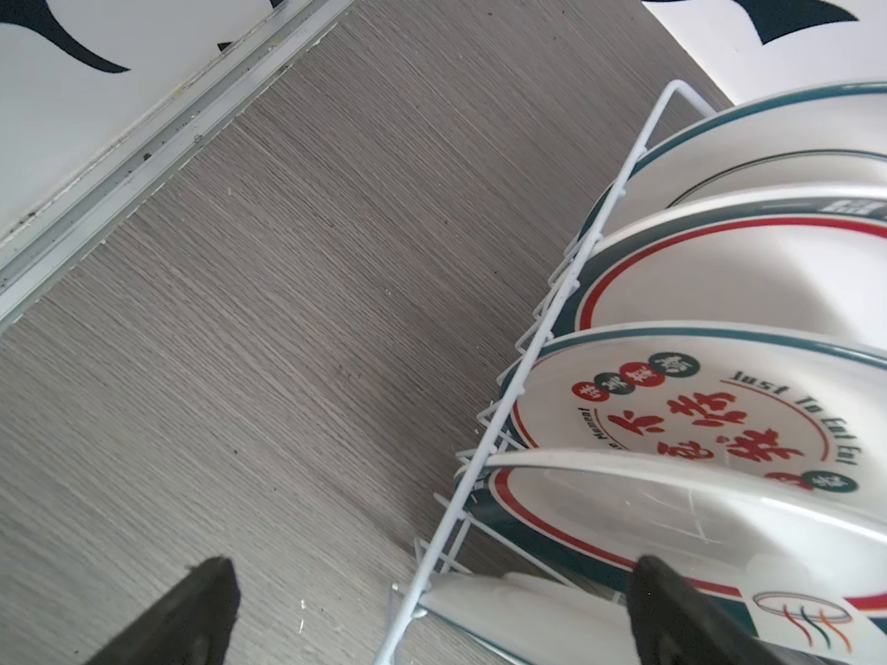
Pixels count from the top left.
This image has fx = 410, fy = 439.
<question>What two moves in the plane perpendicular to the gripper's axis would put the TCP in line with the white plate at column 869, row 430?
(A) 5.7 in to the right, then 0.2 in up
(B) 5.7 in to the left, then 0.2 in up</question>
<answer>A</answer>
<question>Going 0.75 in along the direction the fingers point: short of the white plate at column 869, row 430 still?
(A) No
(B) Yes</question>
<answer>B</answer>
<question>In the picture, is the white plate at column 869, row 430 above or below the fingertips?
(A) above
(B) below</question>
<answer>A</answer>
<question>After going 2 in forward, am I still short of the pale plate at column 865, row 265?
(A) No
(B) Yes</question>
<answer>B</answer>
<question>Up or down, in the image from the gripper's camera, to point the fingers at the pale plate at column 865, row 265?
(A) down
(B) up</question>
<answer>B</answer>
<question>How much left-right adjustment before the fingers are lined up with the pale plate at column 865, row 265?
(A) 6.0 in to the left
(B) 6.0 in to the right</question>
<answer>B</answer>
